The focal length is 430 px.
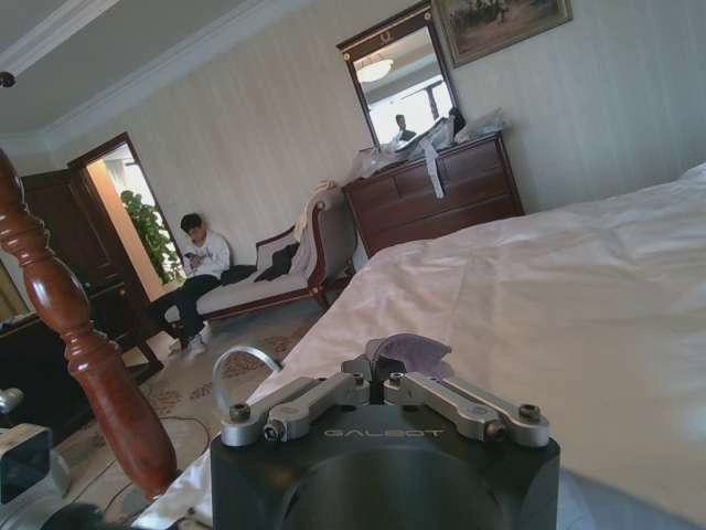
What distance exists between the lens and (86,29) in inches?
122.60

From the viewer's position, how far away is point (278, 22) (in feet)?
11.44

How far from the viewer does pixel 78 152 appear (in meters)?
4.62

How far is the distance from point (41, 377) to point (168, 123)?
249.6cm

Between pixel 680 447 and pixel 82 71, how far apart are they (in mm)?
4565

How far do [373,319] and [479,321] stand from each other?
297mm

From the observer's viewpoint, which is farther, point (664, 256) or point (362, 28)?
point (362, 28)

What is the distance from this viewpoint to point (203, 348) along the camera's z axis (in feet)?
11.91

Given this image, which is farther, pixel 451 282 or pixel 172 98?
pixel 172 98

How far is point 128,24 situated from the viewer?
322.2 cm

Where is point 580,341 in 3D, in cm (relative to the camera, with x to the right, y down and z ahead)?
(35.0, 11.1, 64.5)

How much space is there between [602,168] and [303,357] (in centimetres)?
299.2

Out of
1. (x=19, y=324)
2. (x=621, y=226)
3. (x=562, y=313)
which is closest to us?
(x=562, y=313)

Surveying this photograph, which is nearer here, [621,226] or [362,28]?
[621,226]

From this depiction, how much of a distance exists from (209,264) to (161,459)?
11.576ft

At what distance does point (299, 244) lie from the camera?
132.55 inches

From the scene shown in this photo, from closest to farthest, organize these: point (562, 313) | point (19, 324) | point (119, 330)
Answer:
point (562, 313) < point (19, 324) < point (119, 330)

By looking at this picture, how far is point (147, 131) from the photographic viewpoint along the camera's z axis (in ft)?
13.90

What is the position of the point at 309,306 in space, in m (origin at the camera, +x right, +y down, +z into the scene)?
(-0.340, 0.336, 3.808)

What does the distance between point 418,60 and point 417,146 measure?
0.73 metres

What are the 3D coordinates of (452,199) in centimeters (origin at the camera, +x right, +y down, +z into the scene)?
(72.8, -48.0, 300.7)

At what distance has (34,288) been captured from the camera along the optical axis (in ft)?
2.48

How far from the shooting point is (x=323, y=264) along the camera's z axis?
320.2cm
